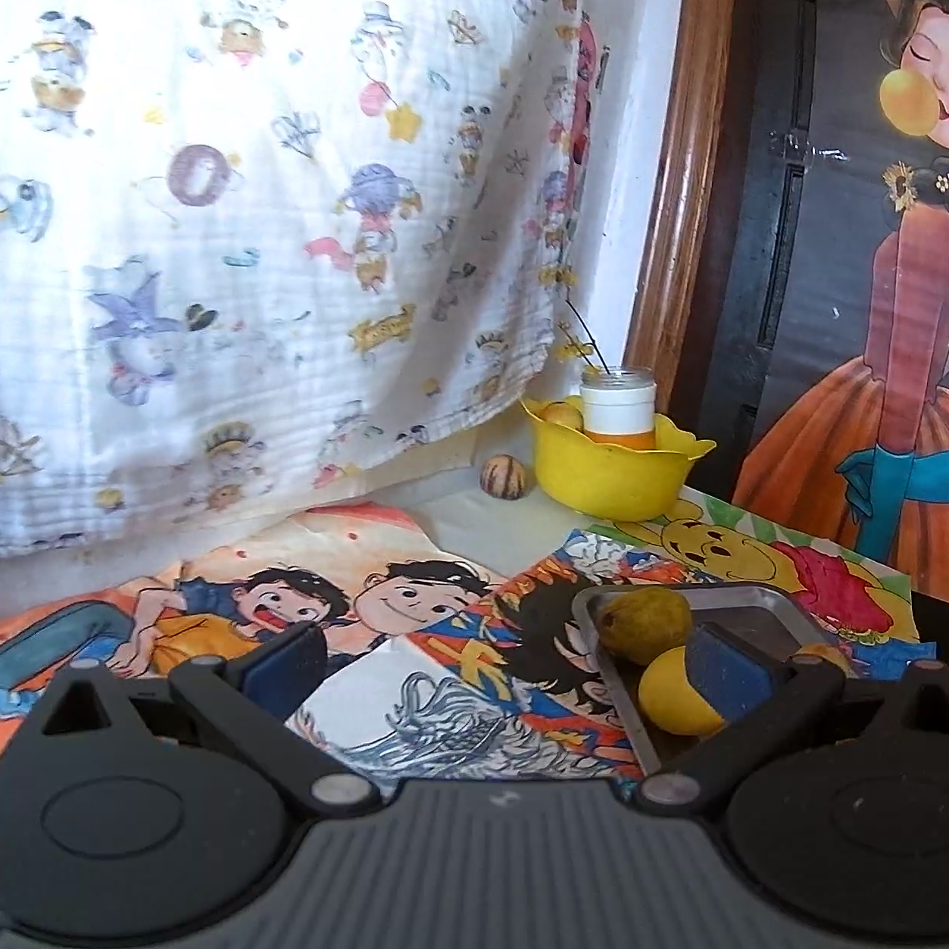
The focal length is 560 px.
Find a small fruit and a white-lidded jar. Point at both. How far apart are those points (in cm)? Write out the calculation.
Small fruit: at (646, 622), depth ≈ 34.3 cm
White-lidded jar: at (621, 397), depth ≈ 56.4 cm
Gap across the image ≈ 18.1 cm
Depth gap = 56.4 − 34.3 = 22.1 cm
Distance = √(gap across the image² + depth gap²) = √(18.1² + 22.1²) = 28.6 cm
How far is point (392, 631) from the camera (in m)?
0.356
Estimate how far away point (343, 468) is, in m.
0.423
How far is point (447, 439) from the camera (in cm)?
56.7
